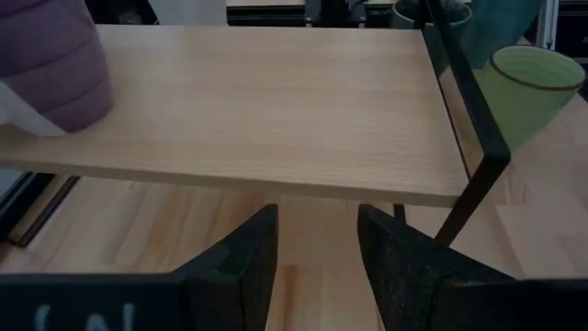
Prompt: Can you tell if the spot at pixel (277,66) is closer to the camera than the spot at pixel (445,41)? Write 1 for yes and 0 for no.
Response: 0

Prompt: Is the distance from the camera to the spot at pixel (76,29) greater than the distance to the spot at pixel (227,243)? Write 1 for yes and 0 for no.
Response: 1

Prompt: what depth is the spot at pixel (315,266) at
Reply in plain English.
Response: Along the camera's viewing axis, the spot at pixel (315,266) is 282 mm out.

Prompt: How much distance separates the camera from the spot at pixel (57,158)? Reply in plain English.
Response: The z-distance from the camera to the spot at pixel (57,158) is 185 mm.

